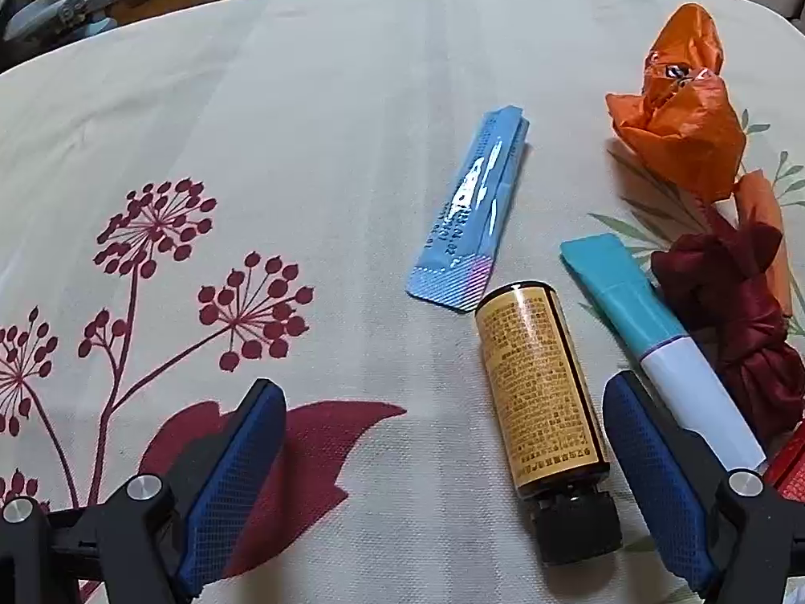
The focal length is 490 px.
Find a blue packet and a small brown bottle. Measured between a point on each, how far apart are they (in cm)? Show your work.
Blue packet: at (457, 259), depth: about 16.0 cm
Small brown bottle: at (546, 412), depth: about 11.1 cm
Gap across the image: about 4.1 cm
Depth gap = 16.0 - 11.1 = 4.9 cm
Total distance = sqrt(gap across the image^2 + depth gap^2) = sqrt(4.1^2 + 4.9^2) = 6.4 cm
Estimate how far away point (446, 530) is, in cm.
10.9
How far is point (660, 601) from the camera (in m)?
0.093
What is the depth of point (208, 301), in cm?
15.3
